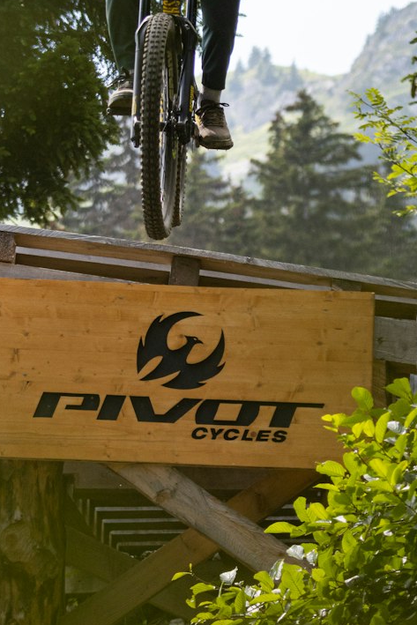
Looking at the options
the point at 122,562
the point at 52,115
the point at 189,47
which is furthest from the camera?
the point at 52,115

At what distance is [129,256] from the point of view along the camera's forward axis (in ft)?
47.8

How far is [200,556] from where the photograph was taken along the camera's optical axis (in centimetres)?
1483

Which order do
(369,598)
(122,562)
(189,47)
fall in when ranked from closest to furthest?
1. (369,598)
2. (189,47)
3. (122,562)

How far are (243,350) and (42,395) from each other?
116cm

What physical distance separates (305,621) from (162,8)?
541 centimetres

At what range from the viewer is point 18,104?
23376 mm

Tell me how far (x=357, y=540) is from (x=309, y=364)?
6.39m

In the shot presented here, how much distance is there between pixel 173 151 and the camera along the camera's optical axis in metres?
13.4

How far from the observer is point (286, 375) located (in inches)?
556

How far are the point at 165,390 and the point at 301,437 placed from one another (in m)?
0.80

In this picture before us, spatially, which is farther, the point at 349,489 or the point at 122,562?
the point at 122,562

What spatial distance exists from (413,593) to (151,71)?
17.1 ft

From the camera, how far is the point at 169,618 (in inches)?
756

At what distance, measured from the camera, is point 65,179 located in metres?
25.5

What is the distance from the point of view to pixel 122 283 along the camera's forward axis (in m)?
14.1

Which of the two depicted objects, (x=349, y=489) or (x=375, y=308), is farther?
(x=375, y=308)

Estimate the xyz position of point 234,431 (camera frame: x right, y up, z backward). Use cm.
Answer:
(15, -66, -1405)

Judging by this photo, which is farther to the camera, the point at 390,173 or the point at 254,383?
the point at 390,173

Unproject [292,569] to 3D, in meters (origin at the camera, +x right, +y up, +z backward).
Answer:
(0.27, -0.83, -8.18)

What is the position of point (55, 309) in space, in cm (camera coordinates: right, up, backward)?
(-85, 1, -1397)

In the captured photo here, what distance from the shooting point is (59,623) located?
1438cm

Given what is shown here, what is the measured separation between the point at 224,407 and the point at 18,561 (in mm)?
1428
